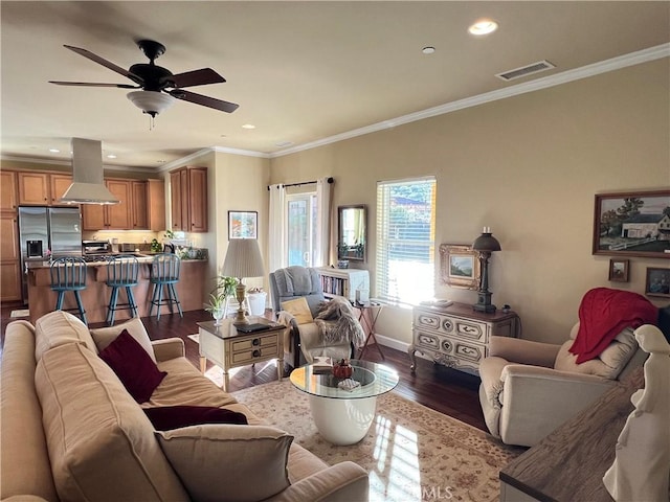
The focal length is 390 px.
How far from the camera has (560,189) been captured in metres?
3.36

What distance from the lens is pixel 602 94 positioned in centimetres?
311

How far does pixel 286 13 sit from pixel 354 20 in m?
0.42

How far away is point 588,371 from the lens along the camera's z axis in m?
2.55

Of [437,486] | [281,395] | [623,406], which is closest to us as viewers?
[623,406]

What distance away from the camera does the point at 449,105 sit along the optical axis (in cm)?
409

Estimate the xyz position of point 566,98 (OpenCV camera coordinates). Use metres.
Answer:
(1.97, -1.29, 3.30)

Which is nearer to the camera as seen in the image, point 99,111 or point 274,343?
point 274,343

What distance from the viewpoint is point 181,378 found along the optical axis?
267 cm

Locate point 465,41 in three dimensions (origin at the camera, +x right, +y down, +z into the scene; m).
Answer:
(0.90, -1.45, 2.69)

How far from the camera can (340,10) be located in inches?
91.1

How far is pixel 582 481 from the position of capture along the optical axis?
105 cm

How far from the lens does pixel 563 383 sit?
2469mm

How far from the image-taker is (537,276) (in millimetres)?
3516

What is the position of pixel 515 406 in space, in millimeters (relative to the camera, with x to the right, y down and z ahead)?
(1170, 1007, 2520)

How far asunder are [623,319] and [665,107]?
1.59 m

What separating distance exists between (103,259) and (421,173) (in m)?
6.05

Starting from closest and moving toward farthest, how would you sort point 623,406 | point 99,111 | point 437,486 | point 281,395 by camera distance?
point 623,406
point 437,486
point 281,395
point 99,111

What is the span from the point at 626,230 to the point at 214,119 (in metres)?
4.39

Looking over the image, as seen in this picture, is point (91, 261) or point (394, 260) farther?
point (91, 261)

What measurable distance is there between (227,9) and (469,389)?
3.56m

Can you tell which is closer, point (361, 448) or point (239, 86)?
point (361, 448)

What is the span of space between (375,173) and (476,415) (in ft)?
10.1
